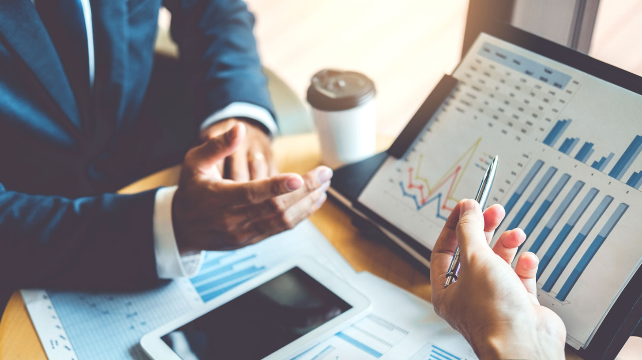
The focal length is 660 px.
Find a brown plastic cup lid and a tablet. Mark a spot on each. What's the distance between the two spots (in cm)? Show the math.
Brown plastic cup lid: at (339, 90), depth ≈ 75.7 cm
Tablet: at (264, 317), depth ≈ 63.4 cm
Difference across the image ≈ 24.6 cm
Depth difference = 75.7 − 63.4 = 12.3 cm
Straight-line distance = √(difference across the image² + depth difference²) = √(24.6² + 12.3²) = 27.5 cm
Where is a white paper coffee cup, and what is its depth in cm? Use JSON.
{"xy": [343, 115], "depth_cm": 75.8}
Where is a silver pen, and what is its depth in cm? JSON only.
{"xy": [482, 203], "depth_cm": 57.0}
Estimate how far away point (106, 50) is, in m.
0.79
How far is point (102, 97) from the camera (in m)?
0.82
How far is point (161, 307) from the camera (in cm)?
66.8
